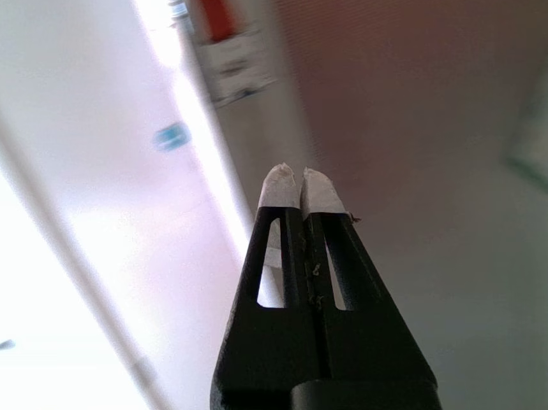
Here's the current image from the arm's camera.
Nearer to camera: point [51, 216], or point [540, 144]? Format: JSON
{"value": "point [540, 144]"}
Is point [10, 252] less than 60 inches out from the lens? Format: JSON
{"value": true}
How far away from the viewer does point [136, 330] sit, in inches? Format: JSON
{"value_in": 50.1}
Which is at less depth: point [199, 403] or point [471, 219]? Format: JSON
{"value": "point [471, 219]"}
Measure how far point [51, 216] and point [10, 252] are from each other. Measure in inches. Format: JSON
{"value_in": 7.7}
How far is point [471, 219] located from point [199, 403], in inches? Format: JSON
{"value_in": 44.2}
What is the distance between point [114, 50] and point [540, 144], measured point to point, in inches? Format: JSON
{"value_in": 30.4}
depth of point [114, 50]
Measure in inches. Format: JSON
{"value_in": 32.7}
